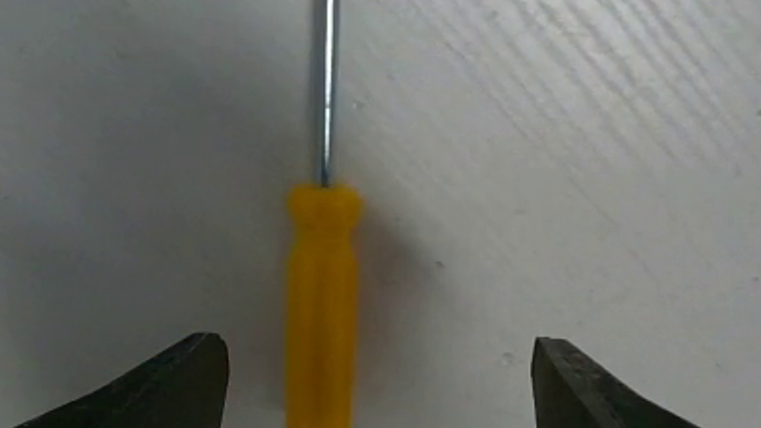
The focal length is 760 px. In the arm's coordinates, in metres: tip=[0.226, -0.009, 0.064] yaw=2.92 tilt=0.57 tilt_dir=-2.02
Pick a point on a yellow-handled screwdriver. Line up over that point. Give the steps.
Yellow-handled screwdriver: pixel (322, 305)
Going straight down, the gripper lands at: (359, 280)
Error right in the picture: about -0.009 m
Error up in the picture: about -0.005 m
Picture right, in the arm's axes = (cos(yaw), sin(yaw)) = (cos(2.92), sin(2.92)) = (-0.976, 0.220)
Picture up, in the arm's axes = (-sin(yaw), cos(yaw)) = (-0.220, -0.976)
Move = error right * picture right + error up * picture up = -0.009 * (-0.976, 0.220) + (-0.005) * (-0.220, -0.976) = (0.010, 0.003) m
New position = tip + move = (0.226, -0.009) + (0.010, 0.003) = (0.236, -0.006) m
Distance to move = sqrt(0.010^2 + 0.003^2) = 0.010 m
Lined up to begin with (within 0.02 m)? 0.010 < 0.02, so yes
